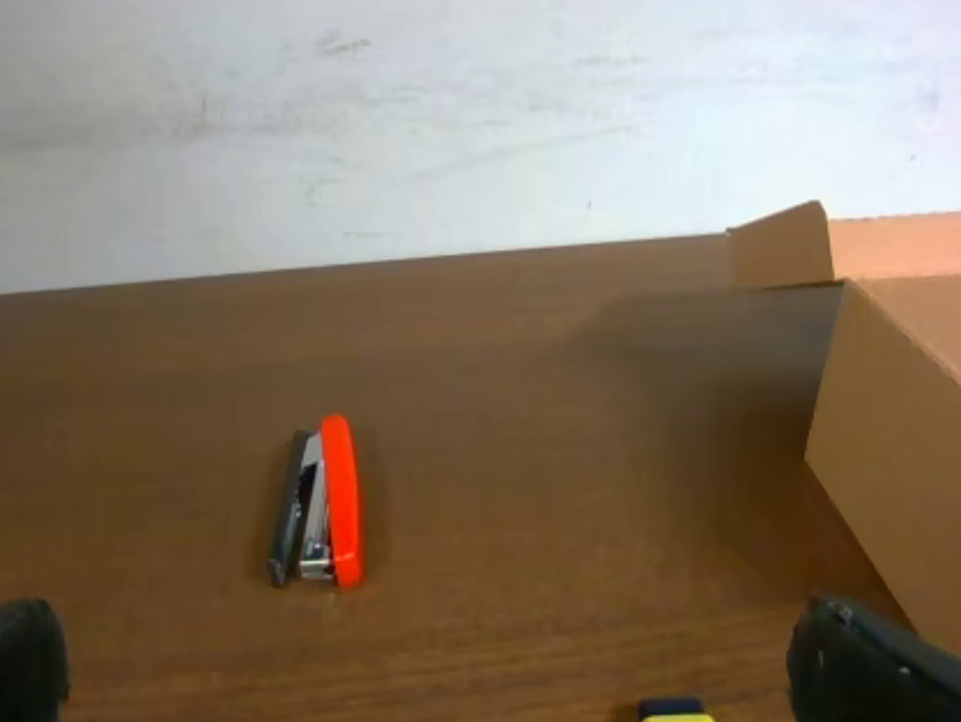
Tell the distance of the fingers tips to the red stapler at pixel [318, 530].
24.9 centimeters
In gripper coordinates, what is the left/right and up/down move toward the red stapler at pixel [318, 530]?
left 5.1 centimeters, down 14.1 centimeters
